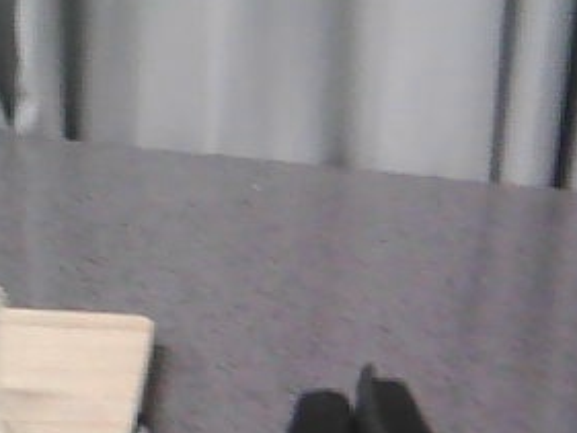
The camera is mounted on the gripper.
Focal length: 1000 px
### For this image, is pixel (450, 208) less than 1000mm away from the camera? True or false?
True

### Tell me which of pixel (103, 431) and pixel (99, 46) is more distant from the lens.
Pixel (99, 46) is further away.

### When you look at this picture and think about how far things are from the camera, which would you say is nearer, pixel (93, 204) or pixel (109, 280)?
Pixel (109, 280) is the nearer one.

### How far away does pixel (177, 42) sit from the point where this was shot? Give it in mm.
It's roughly 802mm from the lens.

